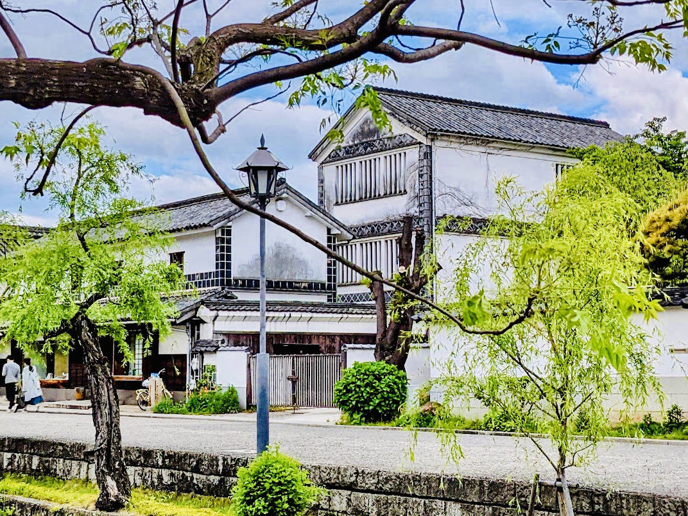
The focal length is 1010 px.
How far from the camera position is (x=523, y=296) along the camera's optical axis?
825cm

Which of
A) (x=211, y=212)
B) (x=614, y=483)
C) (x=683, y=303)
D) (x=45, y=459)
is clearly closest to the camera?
(x=614, y=483)

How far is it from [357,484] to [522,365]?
10.5ft

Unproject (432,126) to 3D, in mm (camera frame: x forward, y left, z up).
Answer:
(34678, -3037, 4528)

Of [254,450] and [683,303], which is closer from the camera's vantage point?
[254,450]

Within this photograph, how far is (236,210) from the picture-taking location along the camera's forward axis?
3711cm

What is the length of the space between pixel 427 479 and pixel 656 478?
2723 millimetres

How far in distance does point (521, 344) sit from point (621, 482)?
110 inches

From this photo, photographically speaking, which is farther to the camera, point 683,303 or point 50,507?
point 683,303

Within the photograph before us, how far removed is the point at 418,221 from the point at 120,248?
20597 millimetres

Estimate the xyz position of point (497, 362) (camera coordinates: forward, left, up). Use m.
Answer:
(8.81, -1.35, -0.92)

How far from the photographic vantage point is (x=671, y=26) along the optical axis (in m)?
4.52

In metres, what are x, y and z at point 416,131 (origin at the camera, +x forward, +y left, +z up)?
(34.79, -2.49, 4.34)

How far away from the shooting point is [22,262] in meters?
14.2

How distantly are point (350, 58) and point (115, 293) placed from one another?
10.6 m

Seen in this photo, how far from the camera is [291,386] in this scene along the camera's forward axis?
3053cm

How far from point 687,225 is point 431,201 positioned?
44.6ft

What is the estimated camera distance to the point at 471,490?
9.95 meters

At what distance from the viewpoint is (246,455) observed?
1314 centimetres

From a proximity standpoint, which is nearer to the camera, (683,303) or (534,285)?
(534,285)

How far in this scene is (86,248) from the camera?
14096 millimetres

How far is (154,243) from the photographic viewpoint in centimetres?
1481

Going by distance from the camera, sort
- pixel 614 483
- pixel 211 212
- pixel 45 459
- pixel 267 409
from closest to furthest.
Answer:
pixel 614 483
pixel 267 409
pixel 45 459
pixel 211 212
